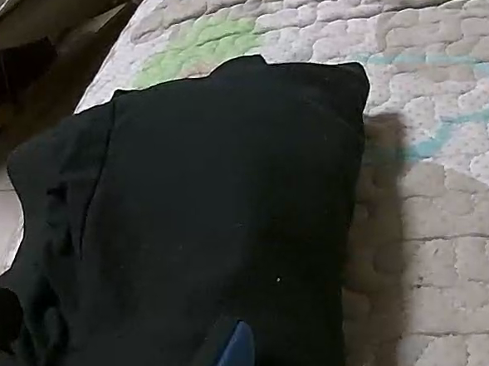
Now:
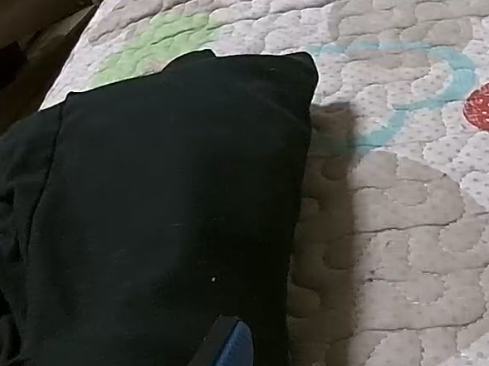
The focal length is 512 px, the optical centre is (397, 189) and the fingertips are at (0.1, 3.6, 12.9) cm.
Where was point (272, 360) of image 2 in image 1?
[326, 361]
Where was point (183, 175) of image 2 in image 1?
[244, 178]
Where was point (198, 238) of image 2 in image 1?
[257, 239]
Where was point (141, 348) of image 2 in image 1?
[193, 344]
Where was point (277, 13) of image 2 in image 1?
[324, 22]
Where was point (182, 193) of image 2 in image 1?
[244, 196]
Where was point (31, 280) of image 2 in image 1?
[83, 273]
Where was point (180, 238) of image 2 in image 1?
[241, 238]
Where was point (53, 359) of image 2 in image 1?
[101, 353]
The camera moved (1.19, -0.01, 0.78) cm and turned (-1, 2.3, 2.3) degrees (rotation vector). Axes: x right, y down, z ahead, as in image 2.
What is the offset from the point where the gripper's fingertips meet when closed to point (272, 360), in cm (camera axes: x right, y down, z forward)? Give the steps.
Same point in image 1: (326, 361)
Lens distortion: too large to triangulate
Depth by eye: about 14.1 cm
Right of the camera: about -3.6 cm
Down from the camera: about 5.0 cm
Offset = (right, down, depth) - fingertips = (-3.6, 5.0, 14.1) - (0.1, 3.6, 12.9) = (-3.7, 1.4, 1.2) cm
Would the fingertips close on that exact spot? maybe
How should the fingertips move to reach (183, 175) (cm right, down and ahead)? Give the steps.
Same point in image 1: (244, 178)
Lens distortion: too large to triangulate
Depth by eye: about 15.7 cm
Right of the camera: about -7.0 cm
Down from the camera: about -0.5 cm
Offset = (right, down, depth) - fingertips = (-7.0, -0.5, 15.7) - (0.1, 3.6, 12.9) = (-7.1, -4.1, 2.8) cm
Would the fingertips close on that exact spot? no
